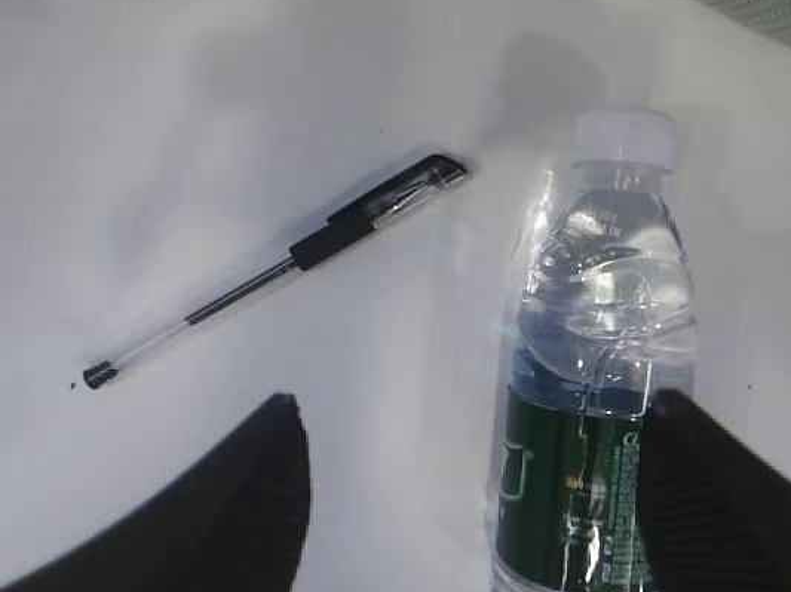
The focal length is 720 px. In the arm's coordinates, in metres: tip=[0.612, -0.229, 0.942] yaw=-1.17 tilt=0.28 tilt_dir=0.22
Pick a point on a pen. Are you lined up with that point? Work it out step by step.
Pen: at (396, 198)
Going straight down, the gripper lands at: (443, 267)
Gap right in the picture ~ -0.017 m
Gap up in the picture ~ 0.027 m
Picture right, in the arm's axes = (cos(yaw), sin(yaw)) = (cos(-1.17), sin(-1.17)) = (0.390, -0.921)
Picture up, in the arm's axes = (-sin(yaw), cos(yaw)) = (0.921, 0.390)
Move = gap right * picture right + gap up * picture up = -0.017 * (0.390, -0.921) + 0.027 * (0.921, 0.390) = (0.018, 0.026) m
Target = tip + move = (0.612, -0.229) + (0.018, 0.026) = (0.630, -0.203) m
Distance to move = sqrt(0.018**2 + 0.026**2) = 0.032 m
Lined up (within 0.02 m)? 0.032 >= 0.02, so no
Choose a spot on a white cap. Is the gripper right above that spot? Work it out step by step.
White cap: at (638, 135)
Going straight down, the gripper lands at: (443, 267)
Gap right in the picture ~ 0.060 m
Gap up in the picture ~ 0.047 m
Picture right, in the arm's axes = (cos(yaw), sin(yaw)) = (cos(-1.17), sin(-1.17)) = (0.390, -0.921)
Picture up, in the arm's axes = (-sin(yaw), cos(yaw)) = (0.921, 0.390)
Move = gap right * picture right + gap up * picture up = 0.060 * (0.390, -0.921) + 0.047 * (0.921, 0.390) = (0.067, -0.037) m
Target = tip + move = (0.612, -0.229) + (0.067, -0.037) = (0.679, -0.266) m
Distance to move = sqrt(0.067**2 + (-0.037)**2) = 0.077 m
Lined up (within 0.02 m)? 0.077 >= 0.02, so no
